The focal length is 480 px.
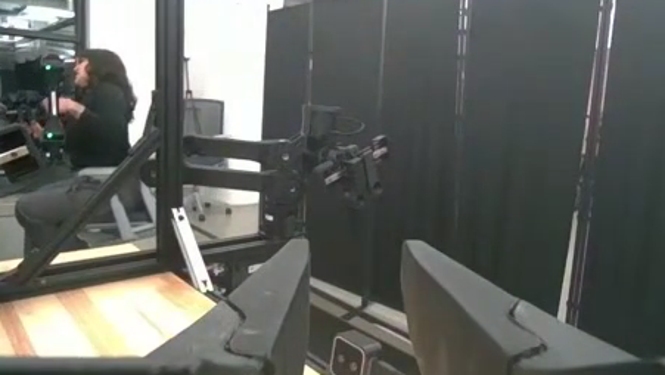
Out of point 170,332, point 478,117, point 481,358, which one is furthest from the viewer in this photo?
point 478,117

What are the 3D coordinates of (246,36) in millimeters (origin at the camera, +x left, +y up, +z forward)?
(715, 1261, 3933)

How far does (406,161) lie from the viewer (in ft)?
7.774

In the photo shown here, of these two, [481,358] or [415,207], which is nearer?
[481,358]

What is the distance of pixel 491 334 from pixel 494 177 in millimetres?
2050

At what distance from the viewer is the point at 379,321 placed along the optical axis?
99.95 inches

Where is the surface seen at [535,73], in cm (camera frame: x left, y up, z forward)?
(-76.4, 43.1, 180.8)

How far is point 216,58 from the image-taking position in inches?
154.85

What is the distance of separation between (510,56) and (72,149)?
187.0 centimetres

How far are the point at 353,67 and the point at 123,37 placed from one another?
240.0cm

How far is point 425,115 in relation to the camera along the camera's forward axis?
7.355 feet

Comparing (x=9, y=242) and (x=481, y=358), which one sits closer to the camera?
(x=481, y=358)

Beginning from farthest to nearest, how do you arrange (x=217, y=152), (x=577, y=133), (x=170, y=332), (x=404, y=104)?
(x=404, y=104) > (x=577, y=133) > (x=217, y=152) > (x=170, y=332)

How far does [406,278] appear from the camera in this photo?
0.341ft

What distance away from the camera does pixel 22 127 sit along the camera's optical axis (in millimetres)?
528

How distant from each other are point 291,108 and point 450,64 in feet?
3.719

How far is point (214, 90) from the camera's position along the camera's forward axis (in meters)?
3.974

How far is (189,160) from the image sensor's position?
80.9 centimetres

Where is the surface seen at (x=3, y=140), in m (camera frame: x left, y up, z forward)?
(0.369, 0.052, 0.518)

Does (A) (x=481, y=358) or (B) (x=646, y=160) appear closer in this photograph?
(A) (x=481, y=358)

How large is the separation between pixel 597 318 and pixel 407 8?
5.010 feet

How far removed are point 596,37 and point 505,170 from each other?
588mm

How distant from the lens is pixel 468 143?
2076 mm
